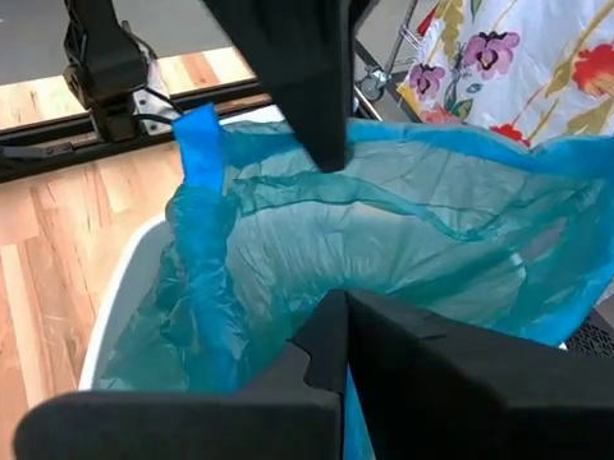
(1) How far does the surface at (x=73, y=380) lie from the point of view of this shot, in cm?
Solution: 42cm
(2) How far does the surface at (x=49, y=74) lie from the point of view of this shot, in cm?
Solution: 168cm
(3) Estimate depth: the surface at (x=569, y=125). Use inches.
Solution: 47in
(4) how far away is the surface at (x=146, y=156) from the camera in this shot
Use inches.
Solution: 23in
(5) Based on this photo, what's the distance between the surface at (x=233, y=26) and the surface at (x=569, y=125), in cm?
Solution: 134cm
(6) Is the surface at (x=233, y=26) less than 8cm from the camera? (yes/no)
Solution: no
